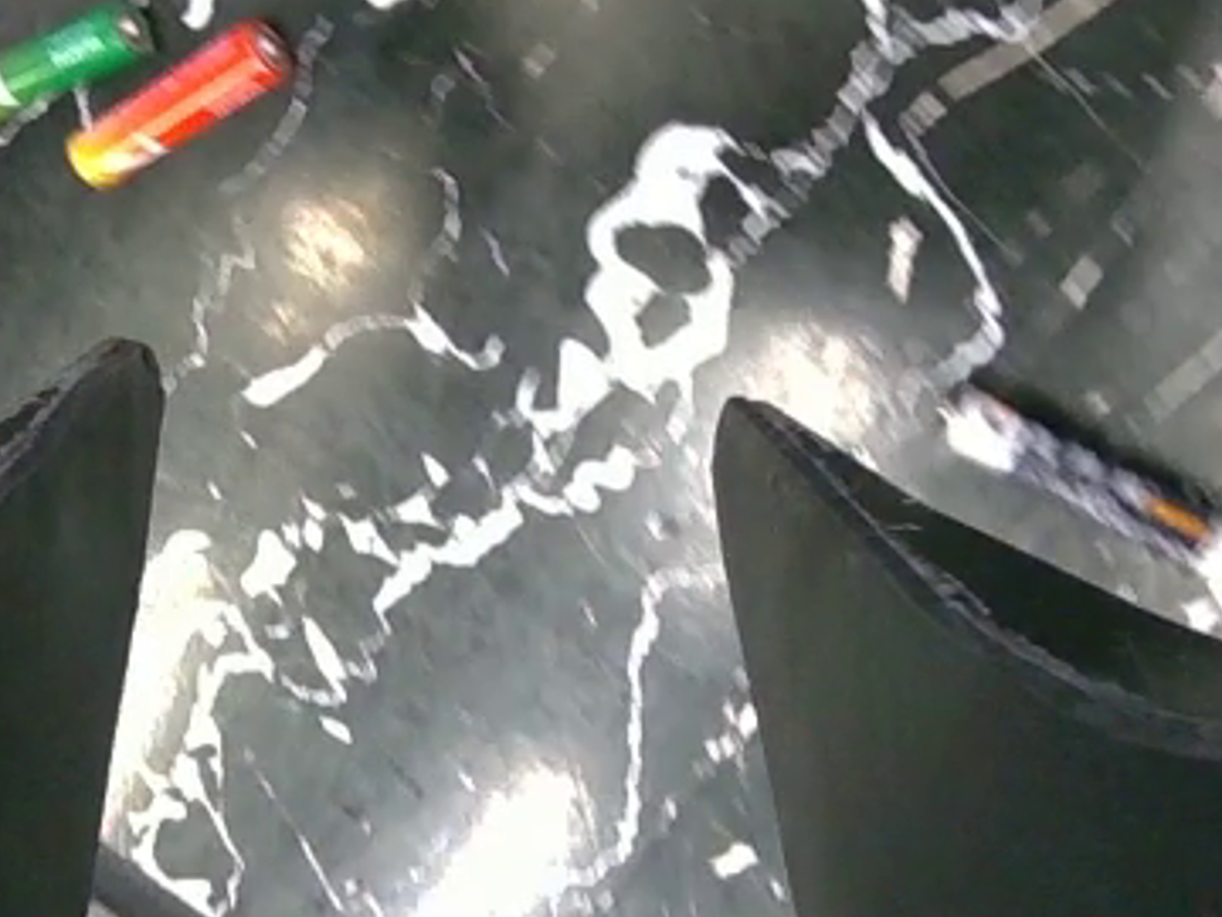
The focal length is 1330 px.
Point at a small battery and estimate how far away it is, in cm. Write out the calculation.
Location: (986, 433)
Edge pixels: (949, 412), (1213, 544)
Size in pixels = √((1213 − 949)² + (544 − 412)²) = 295 px
Actual size ≈ 3.9 cm
Distance = focal length × actual size / size in pixels = 1330 × 3.9 / 295 = 17.6 cm
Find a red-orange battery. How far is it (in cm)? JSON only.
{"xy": [232, 69], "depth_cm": 21.7}
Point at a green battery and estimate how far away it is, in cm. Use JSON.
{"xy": [110, 35], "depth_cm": 22.3}
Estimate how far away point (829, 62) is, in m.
0.193
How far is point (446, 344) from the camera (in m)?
0.227
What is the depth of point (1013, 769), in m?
0.074
